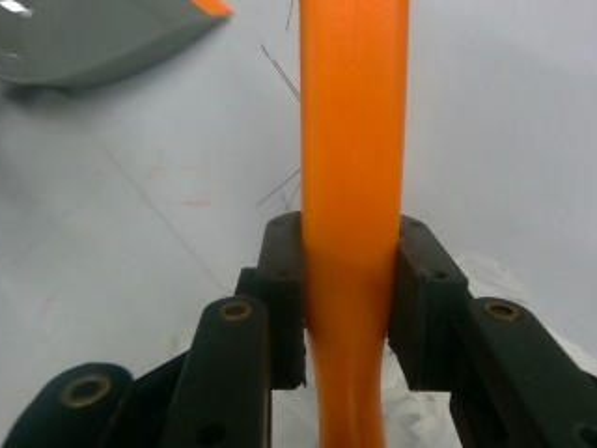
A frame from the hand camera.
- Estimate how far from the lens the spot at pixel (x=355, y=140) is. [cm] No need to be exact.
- Depth: 8 centimeters.
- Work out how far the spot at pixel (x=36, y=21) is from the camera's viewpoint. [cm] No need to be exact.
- That's 31 centimeters.
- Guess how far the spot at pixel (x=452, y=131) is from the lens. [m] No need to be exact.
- About 0.21 meters.
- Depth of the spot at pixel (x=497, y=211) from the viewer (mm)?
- Its depth is about 193 millimeters.
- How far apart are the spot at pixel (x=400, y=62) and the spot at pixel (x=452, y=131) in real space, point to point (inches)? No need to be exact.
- About 6 inches apart.
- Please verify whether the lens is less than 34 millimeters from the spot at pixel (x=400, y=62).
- no
